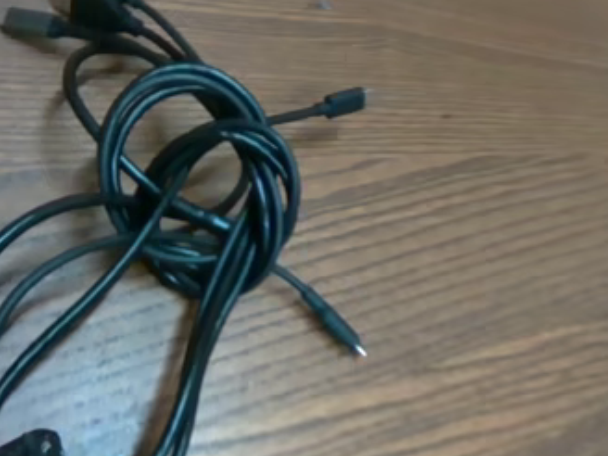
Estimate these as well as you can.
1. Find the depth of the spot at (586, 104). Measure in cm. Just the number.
47.5
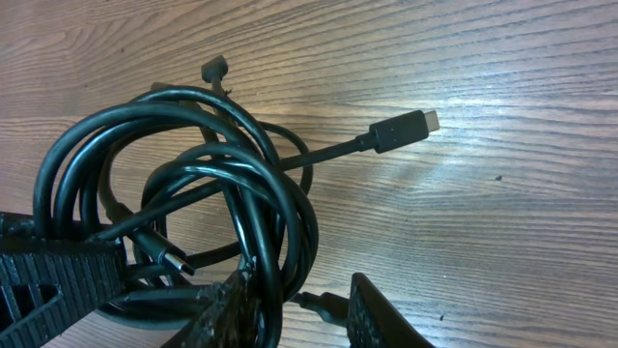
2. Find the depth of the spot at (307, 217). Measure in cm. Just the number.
10.1
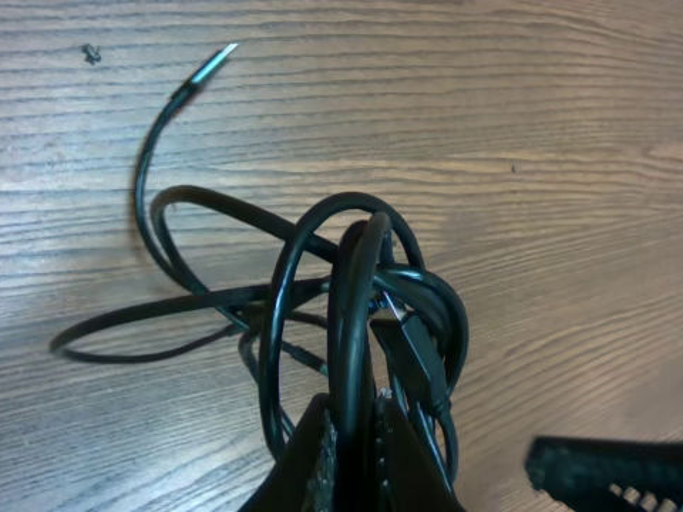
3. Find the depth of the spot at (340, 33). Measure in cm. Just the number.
30.8
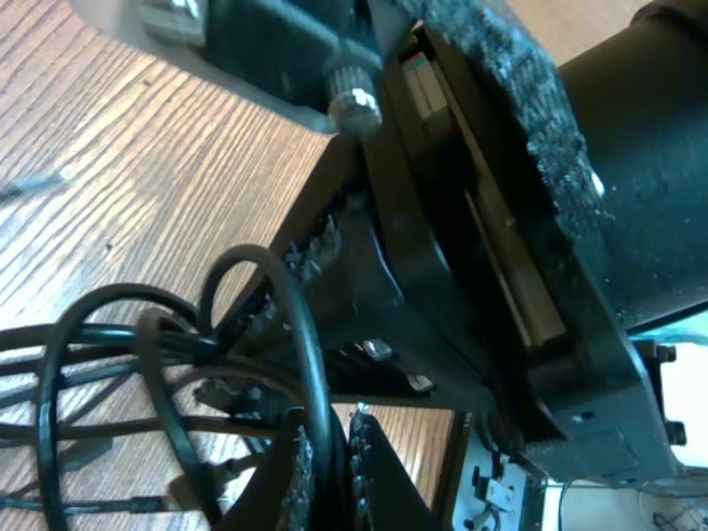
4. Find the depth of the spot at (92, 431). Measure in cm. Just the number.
26.1
